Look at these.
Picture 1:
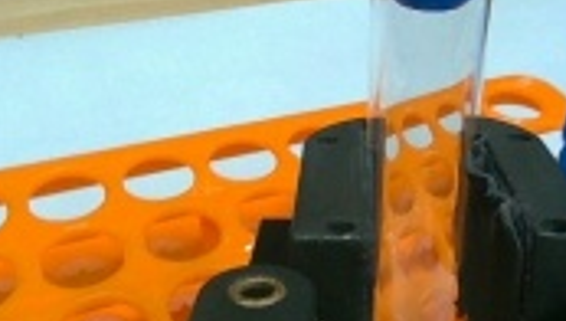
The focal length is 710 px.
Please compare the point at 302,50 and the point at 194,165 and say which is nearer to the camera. The point at 194,165 is nearer.
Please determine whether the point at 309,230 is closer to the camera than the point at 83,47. Yes
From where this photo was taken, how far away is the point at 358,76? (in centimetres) Around 32.5 cm.
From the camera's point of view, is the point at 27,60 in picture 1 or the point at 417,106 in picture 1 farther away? The point at 27,60 in picture 1 is the farther one.
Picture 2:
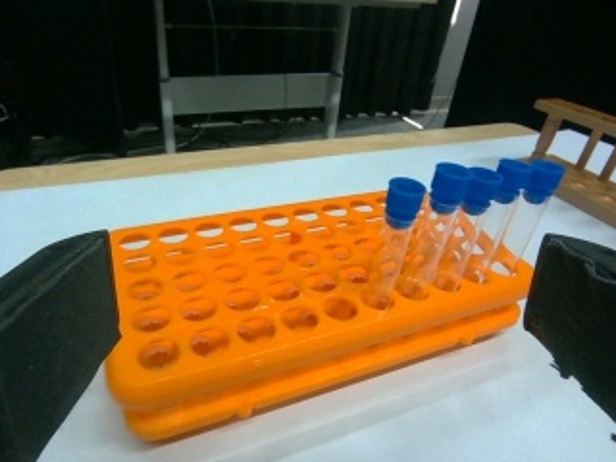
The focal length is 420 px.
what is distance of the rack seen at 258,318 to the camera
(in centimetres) Depth: 20.4 cm.
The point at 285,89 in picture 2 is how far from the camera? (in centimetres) 184.9 cm.
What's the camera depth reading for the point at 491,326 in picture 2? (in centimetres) 25.8 cm.
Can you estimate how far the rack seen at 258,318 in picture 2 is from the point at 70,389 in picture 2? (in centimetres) Close to 13.5 cm.
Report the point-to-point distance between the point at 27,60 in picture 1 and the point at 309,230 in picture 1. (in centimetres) The distance is about 27.9 cm.
